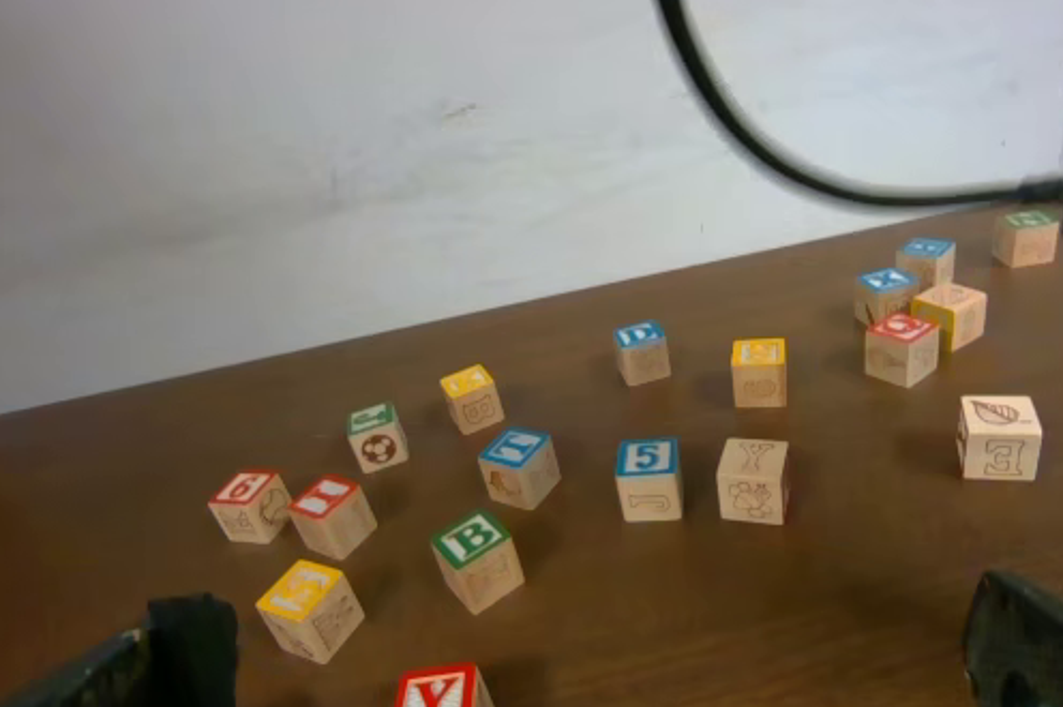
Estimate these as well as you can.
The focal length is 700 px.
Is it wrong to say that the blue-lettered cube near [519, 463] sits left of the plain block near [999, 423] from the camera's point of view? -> no
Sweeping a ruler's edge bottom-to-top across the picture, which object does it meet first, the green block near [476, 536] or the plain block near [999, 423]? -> the green block
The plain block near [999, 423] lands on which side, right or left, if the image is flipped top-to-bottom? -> right
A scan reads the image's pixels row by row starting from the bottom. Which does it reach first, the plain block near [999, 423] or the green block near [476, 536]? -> the green block
